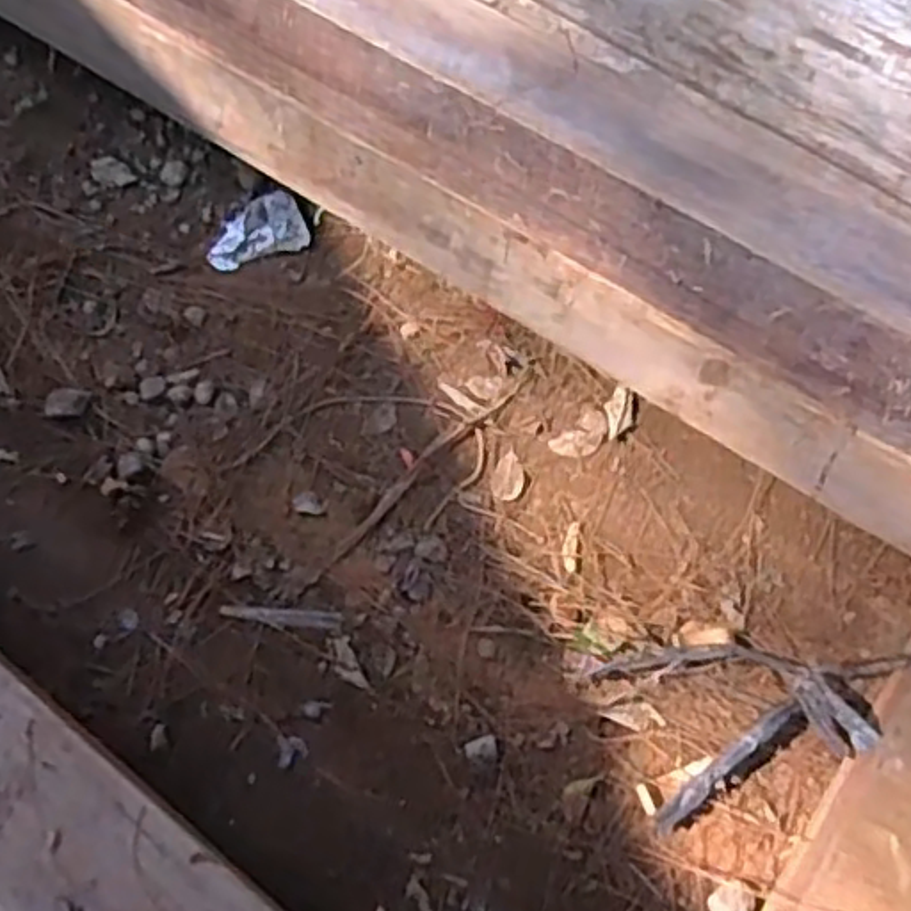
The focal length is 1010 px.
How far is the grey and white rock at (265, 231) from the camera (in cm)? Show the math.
Endpoints: (206, 255), (310, 225)
Physical size ~ 10.7 cm
Size in pixels = sqrt((310 - 206)**2 + (255 - 225)**2) = 108 px
Depth = focal length * physical size / size in pixels = 1010 * 10.7 / 108 = 100.1 cm
